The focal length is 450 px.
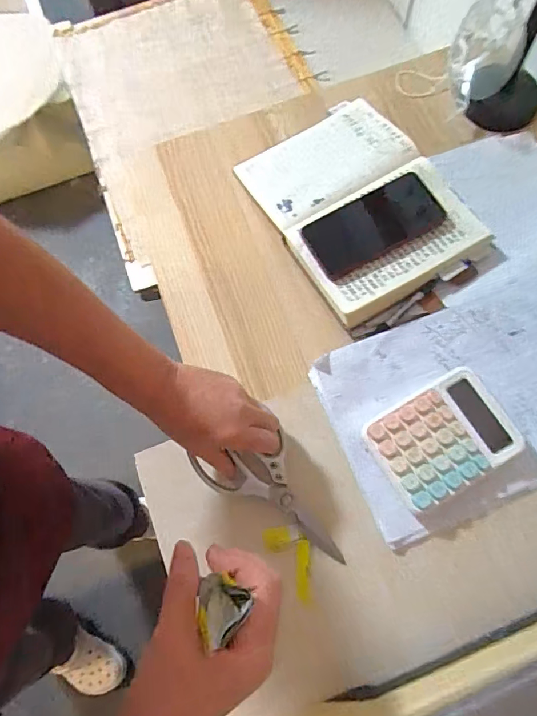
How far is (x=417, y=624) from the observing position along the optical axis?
0.416 meters

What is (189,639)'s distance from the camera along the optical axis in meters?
0.272

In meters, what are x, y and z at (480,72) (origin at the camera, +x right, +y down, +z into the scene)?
(0.286, -0.386, 0.612)

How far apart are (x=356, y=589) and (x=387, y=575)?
0.109 feet

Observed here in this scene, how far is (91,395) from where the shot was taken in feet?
4.043

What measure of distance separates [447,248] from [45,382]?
108.4 centimetres

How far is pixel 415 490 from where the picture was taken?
441mm

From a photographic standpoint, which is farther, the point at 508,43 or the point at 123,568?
the point at 123,568

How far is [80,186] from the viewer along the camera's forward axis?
1528mm

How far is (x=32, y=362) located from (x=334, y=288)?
995 millimetres

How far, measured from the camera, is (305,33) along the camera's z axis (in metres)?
1.119

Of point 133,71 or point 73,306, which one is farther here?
point 133,71

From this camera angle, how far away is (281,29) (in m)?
1.121

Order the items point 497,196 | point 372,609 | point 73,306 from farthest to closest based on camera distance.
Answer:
point 497,196
point 372,609
point 73,306

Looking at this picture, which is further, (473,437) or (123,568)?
(123,568)

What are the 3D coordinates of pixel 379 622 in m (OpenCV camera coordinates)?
(0.106, 0.251, 0.422)

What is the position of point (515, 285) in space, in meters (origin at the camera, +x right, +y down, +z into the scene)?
(0.288, -0.085, 0.521)

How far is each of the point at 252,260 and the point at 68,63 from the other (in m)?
1.001

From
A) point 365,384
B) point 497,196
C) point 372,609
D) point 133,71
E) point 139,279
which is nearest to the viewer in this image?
point 372,609

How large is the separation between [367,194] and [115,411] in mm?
933

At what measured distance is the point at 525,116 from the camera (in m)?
0.647

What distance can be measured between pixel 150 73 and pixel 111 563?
1173 mm

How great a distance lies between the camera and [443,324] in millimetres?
513
